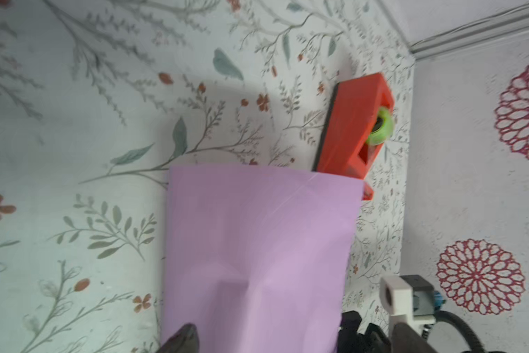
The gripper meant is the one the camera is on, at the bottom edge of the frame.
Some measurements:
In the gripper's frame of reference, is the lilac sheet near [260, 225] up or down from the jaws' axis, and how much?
Up 0.8 cm
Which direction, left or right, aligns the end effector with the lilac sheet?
Left
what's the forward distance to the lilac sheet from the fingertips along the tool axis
6.7 cm
